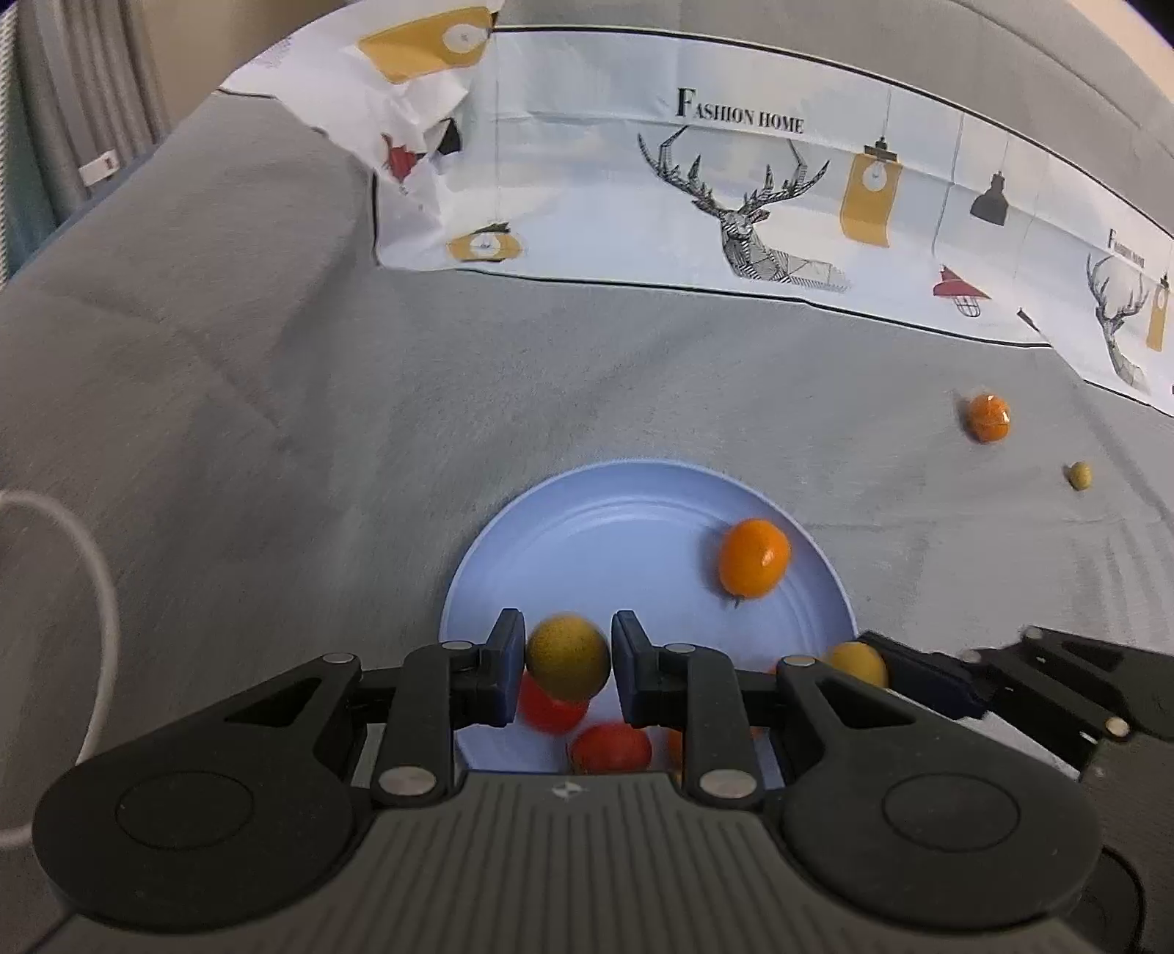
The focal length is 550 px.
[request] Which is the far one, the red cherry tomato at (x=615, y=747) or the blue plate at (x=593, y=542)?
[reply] the blue plate
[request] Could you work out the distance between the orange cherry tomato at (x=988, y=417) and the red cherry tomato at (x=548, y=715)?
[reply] 38.4 centimeters
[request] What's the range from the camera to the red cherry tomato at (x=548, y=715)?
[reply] 20.9 centimeters
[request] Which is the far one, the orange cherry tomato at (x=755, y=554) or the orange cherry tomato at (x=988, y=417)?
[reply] the orange cherry tomato at (x=988, y=417)
